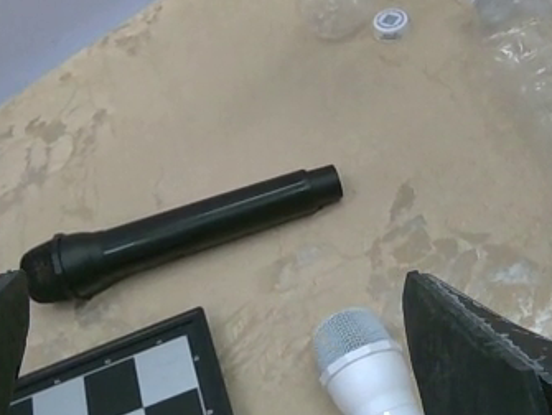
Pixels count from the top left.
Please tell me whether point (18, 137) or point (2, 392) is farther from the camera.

Point (18, 137).

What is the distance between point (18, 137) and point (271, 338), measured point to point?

12.9 inches.

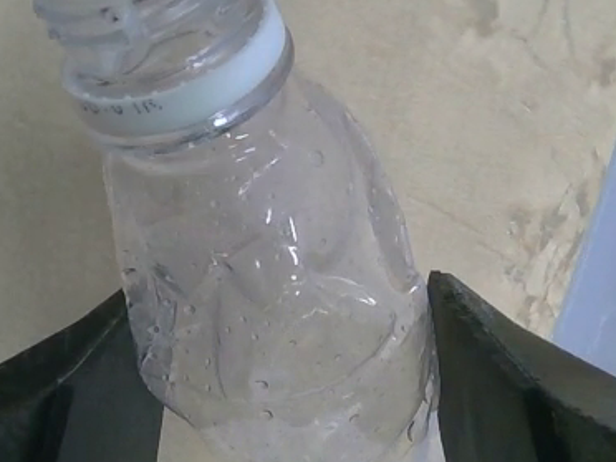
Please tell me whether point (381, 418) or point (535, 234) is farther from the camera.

Point (535, 234).

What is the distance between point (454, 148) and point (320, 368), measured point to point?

5.2 inches.

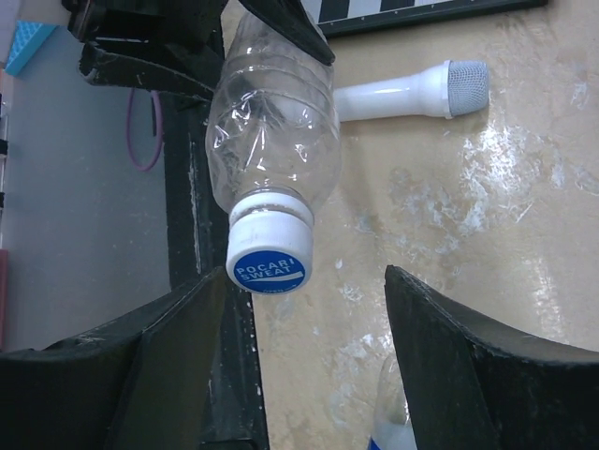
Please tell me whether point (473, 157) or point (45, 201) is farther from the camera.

Point (45, 201).

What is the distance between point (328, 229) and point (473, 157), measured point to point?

6.0 inches.

